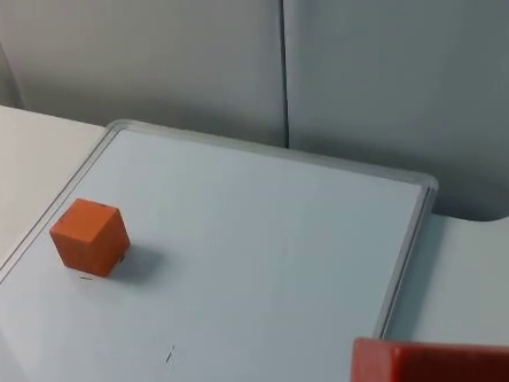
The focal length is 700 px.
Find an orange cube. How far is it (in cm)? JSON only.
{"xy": [88, 234], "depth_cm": 66.1}
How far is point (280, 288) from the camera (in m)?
0.67
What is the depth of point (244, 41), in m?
0.75
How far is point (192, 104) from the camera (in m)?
0.85
